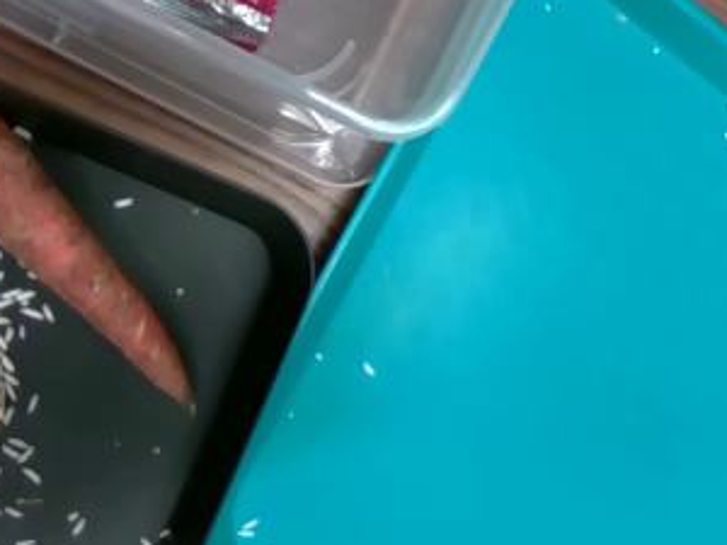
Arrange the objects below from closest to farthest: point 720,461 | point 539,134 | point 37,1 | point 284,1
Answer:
point 37,1 < point 284,1 < point 539,134 < point 720,461

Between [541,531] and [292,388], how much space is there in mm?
127

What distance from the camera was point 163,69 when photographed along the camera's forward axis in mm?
276

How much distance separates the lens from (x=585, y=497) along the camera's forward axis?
331mm

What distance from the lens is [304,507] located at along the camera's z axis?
0.307 metres

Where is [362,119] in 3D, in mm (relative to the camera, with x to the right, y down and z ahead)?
(1, -38, 206)

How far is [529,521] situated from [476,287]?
105 millimetres

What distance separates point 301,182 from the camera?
300 mm

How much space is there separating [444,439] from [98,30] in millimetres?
191

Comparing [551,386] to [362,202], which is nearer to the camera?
[362,202]

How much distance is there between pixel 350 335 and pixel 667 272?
0.466ft

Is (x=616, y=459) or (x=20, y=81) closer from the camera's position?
(x=20, y=81)

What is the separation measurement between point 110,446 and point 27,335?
47 mm

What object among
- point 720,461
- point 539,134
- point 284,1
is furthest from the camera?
point 720,461

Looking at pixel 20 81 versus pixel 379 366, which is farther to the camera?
pixel 379 366

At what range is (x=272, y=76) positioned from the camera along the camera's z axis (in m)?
0.208

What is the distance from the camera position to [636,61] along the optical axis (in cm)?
32.3

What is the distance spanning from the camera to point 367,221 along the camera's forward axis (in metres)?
0.295

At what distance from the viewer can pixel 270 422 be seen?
0.981 ft

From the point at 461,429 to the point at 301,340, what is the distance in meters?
0.077

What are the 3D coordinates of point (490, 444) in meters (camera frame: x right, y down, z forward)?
(0.053, 0.072, 0.321)

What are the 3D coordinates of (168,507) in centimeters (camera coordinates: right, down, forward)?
(-7.1, 8.7, 29.6)

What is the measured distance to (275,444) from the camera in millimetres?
303
